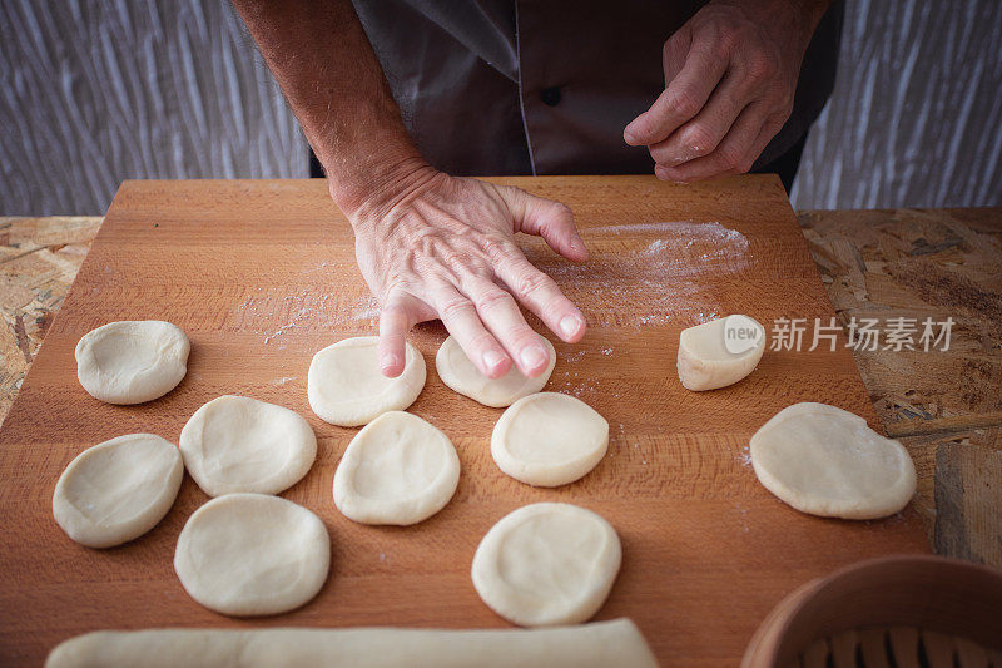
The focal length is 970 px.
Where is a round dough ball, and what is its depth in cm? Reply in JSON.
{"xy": [832, 464], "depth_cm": 58.5}
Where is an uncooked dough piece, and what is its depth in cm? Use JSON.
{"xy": [361, 648], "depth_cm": 48.2}
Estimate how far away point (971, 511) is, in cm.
58.0
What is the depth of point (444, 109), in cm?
85.2
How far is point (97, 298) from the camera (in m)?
0.71
